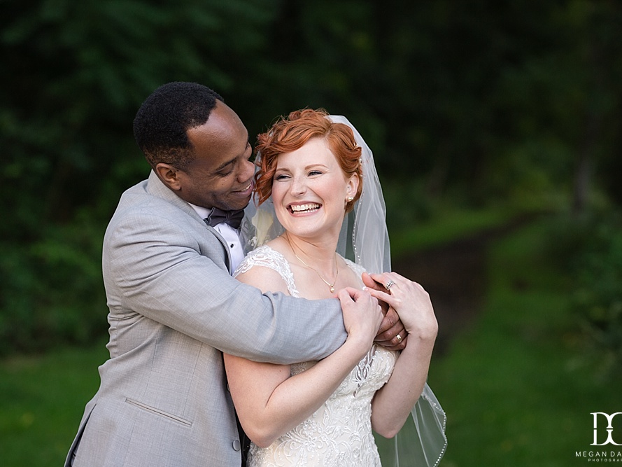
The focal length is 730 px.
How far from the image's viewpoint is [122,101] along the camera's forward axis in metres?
7.09

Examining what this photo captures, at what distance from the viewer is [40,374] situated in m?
7.13

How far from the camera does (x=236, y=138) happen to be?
2375 millimetres

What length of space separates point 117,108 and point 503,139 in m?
17.7

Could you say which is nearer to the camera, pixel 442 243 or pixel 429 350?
pixel 429 350

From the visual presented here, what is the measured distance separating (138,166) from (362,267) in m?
5.65

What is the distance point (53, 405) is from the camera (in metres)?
6.35

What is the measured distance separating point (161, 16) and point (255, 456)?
17.4 feet

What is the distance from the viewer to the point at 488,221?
94.8ft

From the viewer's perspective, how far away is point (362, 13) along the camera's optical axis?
1223cm

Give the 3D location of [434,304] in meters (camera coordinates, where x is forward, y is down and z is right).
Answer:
(12.24, 1.20, 2.08)

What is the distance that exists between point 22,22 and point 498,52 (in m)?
9.72

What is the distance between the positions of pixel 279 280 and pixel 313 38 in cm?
889

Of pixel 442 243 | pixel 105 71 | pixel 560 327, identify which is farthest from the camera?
pixel 442 243

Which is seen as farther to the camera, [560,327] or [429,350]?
[560,327]

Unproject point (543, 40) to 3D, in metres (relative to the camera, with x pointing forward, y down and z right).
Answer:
(14.48, -3.83, 4.63)

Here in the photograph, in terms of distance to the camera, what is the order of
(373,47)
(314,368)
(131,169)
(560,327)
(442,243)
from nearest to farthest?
1. (314,368)
2. (131,169)
3. (560,327)
4. (373,47)
5. (442,243)

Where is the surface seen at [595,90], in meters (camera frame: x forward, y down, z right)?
(15.58, -3.05, 6.09)

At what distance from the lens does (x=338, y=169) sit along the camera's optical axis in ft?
8.94

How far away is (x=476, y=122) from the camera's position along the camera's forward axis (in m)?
19.1

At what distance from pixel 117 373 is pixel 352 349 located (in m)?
0.77

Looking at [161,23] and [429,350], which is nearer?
[429,350]

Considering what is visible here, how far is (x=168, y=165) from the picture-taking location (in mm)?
2360
